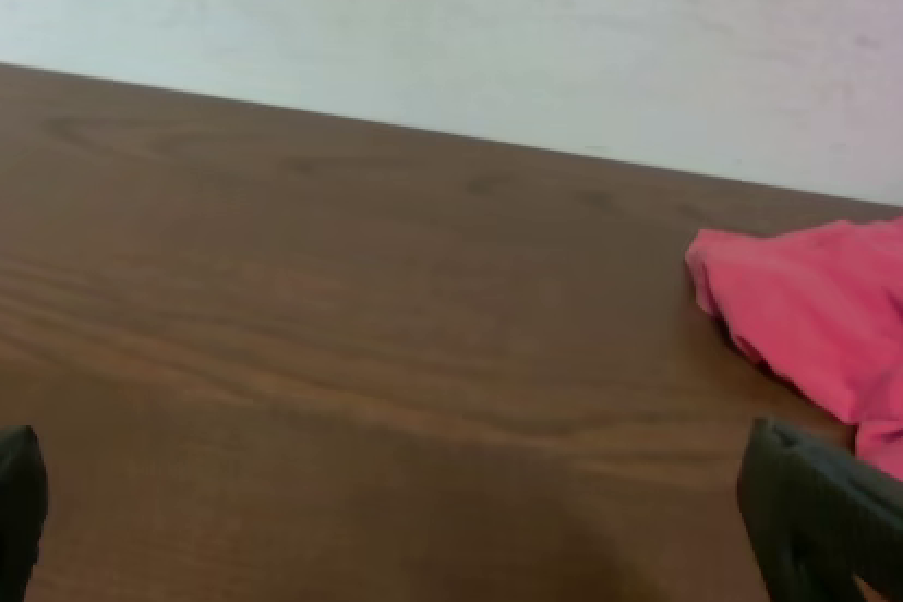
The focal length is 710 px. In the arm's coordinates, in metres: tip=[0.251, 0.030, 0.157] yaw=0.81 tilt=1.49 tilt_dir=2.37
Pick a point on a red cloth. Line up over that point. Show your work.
Red cloth: at (895, 312)
Spot straight below the gripper: below the image
Gap right in the image ≈ 0.318 m
Gap up in the image ≈ 0.278 m
Image right, in the arm's axes = (cos(yaw), sin(yaw)) = (cos(0.81), sin(0.81)) = (0.689, 0.724)
Image up, in the arm's axes = (-sin(yaw), cos(yaw)) = (-0.724, 0.689)
Move = gap right × image right + gap up × image up = 0.318 × (0.689, 0.724) + 0.278 × (-0.724, 0.689) = (0.018, 0.422) m
New position = tip + move = (0.251, 0.030) + (0.018, 0.422) = (0.269, 0.452) m
Distance to move = √(0.018² + 0.422²) = 0.422 m
Already lined up (within 0.02 m)? 0.422 ≥ 0.02, so no
